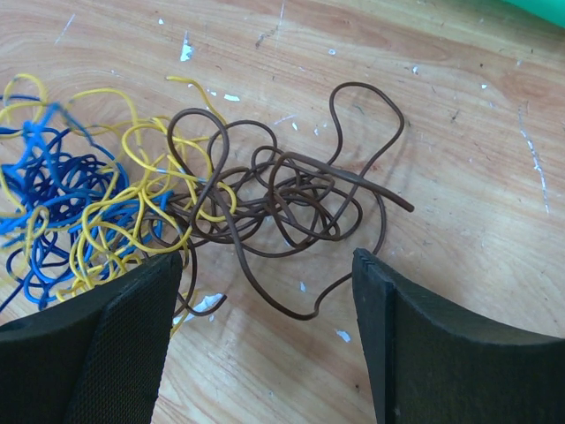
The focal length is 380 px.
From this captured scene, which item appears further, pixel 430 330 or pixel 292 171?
pixel 292 171

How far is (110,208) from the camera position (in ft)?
0.567

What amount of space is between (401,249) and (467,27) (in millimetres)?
101

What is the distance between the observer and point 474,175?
0.505 ft

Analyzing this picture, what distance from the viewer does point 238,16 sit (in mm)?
200

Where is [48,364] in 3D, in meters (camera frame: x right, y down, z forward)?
(-0.040, 0.026, 0.065)

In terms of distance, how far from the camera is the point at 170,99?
0.204m

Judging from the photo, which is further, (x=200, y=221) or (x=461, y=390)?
(x=200, y=221)

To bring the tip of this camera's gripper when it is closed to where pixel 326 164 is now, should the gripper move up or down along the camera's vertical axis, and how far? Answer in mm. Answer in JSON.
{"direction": "up", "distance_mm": 40}

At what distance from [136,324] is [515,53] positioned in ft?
0.579

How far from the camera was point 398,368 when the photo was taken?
0.094 meters

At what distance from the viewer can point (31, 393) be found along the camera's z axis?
6.1cm

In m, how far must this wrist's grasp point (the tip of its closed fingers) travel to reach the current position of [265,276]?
0.025

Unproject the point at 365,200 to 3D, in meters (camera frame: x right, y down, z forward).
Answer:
(0.036, -0.005, 0.165)

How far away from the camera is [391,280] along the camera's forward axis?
0.357 ft

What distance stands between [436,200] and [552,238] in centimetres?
4.3

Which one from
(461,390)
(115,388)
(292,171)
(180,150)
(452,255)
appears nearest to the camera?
(461,390)

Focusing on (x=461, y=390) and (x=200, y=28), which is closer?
(x=461, y=390)

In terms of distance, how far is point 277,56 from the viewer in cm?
18.9

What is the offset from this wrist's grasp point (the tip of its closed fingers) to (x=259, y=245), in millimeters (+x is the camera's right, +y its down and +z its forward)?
(-5, -3, 26)

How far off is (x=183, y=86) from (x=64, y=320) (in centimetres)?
15.4

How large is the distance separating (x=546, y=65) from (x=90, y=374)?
190 millimetres

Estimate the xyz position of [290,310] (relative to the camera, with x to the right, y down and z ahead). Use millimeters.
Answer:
(3, 43, 166)

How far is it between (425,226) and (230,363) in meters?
0.103

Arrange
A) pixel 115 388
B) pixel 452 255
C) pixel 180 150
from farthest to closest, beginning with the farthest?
1. pixel 180 150
2. pixel 452 255
3. pixel 115 388

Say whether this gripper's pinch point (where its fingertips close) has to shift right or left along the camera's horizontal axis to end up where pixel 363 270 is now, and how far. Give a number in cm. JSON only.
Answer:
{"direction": "right", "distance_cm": 3.4}

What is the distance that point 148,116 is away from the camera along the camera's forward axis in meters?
0.206
